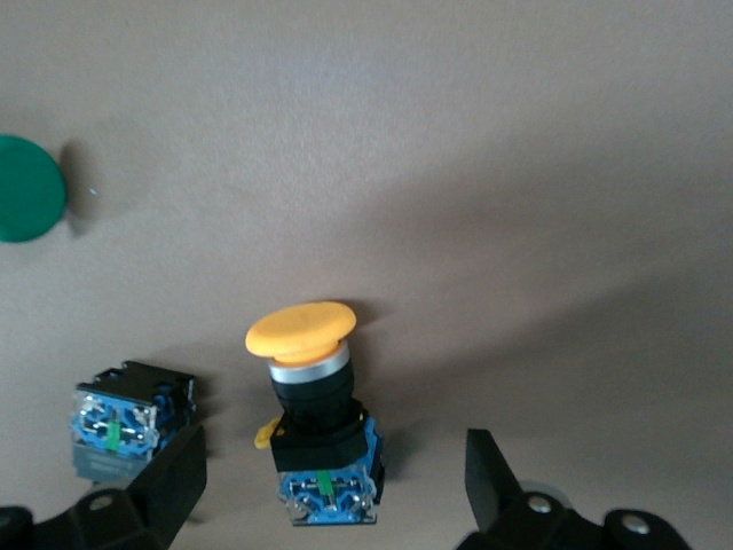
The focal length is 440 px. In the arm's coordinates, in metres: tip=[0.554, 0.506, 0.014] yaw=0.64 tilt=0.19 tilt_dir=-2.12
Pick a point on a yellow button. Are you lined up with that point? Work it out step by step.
Yellow button: pixel (310, 407)
Spot straight below the gripper: (340, 438)
Offset right in the image ≈ -0.008 m
Offset up in the image ≈ 0.018 m
Image right, in the arm's axes = (cos(yaw), sin(yaw)) = (cos(0.64), sin(0.64)) = (0.802, 0.597)
Image up, in the arm's axes = (-sin(yaw), cos(yaw)) = (-0.597, 0.802)
Move = offset right · image right + offset up · image up = -0.008 · (0.802, 0.597) + 0.018 · (-0.597, 0.802) = (-0.017, 0.010) m
Goal = tip + move = (0.554, 0.506) + (-0.017, 0.010) = (0.537, 0.516) m
Length of the move = √((-0.017)² + 0.010²) = 0.01972 m
Lined up (within 0.02 m)? 0.01972 < 0.02, so yes
